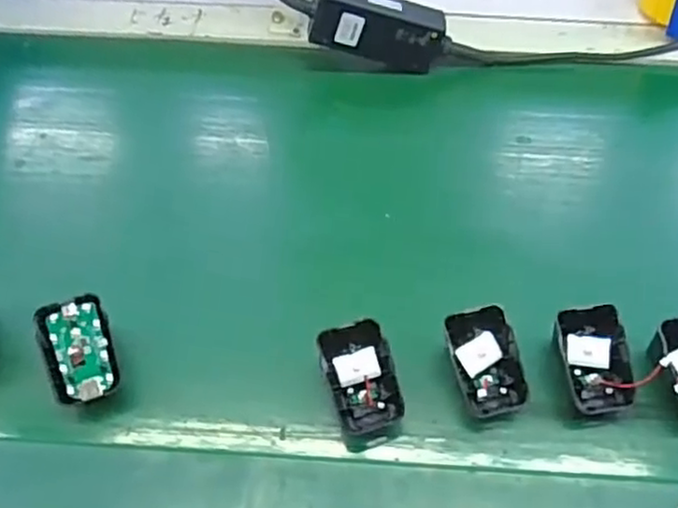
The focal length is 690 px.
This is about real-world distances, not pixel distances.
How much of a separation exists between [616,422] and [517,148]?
251 mm

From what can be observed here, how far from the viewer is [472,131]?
60.4 cm

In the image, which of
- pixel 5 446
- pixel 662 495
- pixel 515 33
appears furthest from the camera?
pixel 515 33

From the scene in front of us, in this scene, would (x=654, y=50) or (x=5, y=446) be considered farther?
(x=654, y=50)

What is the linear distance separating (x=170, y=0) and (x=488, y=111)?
0.350 meters

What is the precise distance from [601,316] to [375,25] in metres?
0.323

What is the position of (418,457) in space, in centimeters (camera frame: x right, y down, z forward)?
(5.1, 13.0, 43.2)

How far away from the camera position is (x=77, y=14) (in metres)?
0.716

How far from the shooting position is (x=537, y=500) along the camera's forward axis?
405mm

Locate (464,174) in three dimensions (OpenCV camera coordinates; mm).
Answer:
(107, -67, 583)

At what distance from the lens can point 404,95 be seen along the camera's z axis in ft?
2.069

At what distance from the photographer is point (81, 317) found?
46.6 cm

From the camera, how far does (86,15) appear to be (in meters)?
0.714

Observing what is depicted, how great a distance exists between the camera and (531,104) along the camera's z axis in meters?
0.617

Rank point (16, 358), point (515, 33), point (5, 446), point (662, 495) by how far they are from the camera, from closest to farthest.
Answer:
point (662, 495), point (5, 446), point (16, 358), point (515, 33)

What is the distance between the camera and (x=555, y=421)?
0.454m

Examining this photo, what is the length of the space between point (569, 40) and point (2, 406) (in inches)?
22.68

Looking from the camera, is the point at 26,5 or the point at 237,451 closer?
the point at 237,451

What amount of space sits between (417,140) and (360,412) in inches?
10.38

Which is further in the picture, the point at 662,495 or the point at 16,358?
the point at 16,358

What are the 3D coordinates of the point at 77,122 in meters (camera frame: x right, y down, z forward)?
(-0.228, -0.115, 0.622)

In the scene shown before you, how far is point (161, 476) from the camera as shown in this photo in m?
0.422

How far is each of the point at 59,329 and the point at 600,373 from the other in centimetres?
35.9
